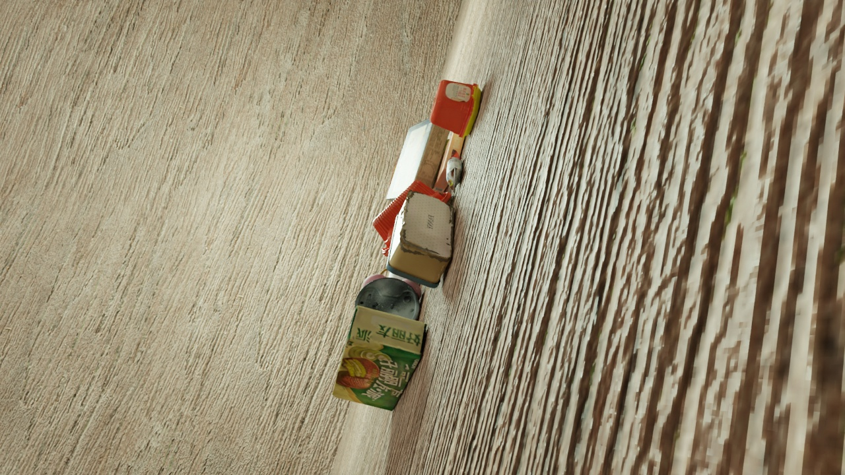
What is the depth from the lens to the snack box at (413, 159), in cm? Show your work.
Edges: (423, 120), (398, 196)
Real size across the line of sight ~ 17.2 cm
Size in the image = sqrt((423 - 398)**2 + (196 - 120)**2) = 80 px
Focal length ~ 610 px
Distance = focal length * real size / size in the image = 610 * 17.2 / 80 = 131.2 cm
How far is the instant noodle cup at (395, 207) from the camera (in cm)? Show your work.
Edges: (383, 253), (450, 193)
Real size across the line of sight ~ 17.0 cm
Size in the image = sqrt((450 - 383)**2 + (253 - 193)**2) = 90 px
Distance = focal length * real size / size in the image = 610 * 17.0 / 90 = 115.2 cm
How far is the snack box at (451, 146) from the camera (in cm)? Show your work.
Edges: (457, 134), (440, 192)
Real size across the line of sight ~ 12.1 cm
Size in the image = sqrt((457 - 440)**2 + (192 - 134)**2) = 60 px
Distance = focal length * real size / size in the image = 610 * 12.1 / 60 = 123.0 cm
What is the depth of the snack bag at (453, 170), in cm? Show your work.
Edges: (456, 151), (451, 191)
Real size across the line of sight ~ 7.2 cm
Size in the image = sqrt((456 - 451)**2 + (191 - 151)**2) = 40 px
Distance = focal length * real size / size in the image = 610 * 7.2 / 40 = 109.8 cm
